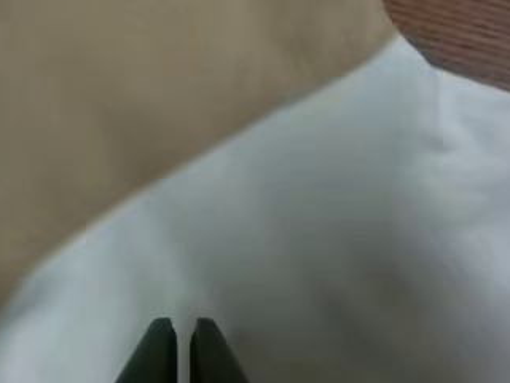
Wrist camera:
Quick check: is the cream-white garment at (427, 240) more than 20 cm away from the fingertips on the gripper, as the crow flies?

no

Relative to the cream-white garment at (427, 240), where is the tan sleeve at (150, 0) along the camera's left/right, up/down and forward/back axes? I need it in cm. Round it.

left by 8; up by 6; back by 3

